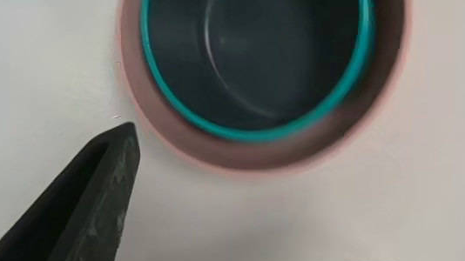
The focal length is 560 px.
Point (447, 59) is 0 millimeters above the table.
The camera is 325 millimeters above the table.
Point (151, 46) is 69 millimeters above the table.
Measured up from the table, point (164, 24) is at 52 millimeters.
